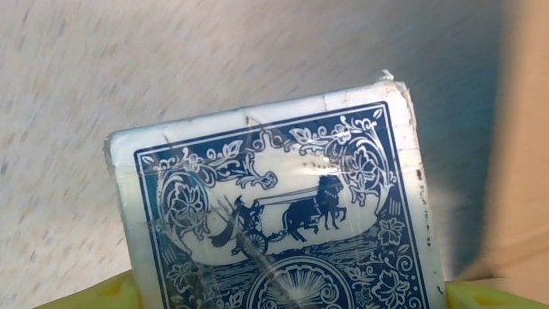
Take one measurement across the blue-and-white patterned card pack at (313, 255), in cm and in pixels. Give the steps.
Real size ≈ 6.2 cm
Edge pixels: (142, 294), (431, 230)
Size in pixels = √((431 - 142)² + (294 - 230)²) = 296 px
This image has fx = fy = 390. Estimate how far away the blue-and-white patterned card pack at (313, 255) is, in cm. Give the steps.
Depth = focal length × real size / size in pixels = 390 × 6.2 / 296 = 8.2 cm
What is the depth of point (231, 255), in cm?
7.8
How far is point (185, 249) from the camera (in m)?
0.08
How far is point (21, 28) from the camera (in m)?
0.26
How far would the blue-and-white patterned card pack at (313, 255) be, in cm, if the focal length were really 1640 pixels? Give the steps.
Depth = focal length × real size / size in pixels = 1640 × 6.2 / 296 = 34.4 cm
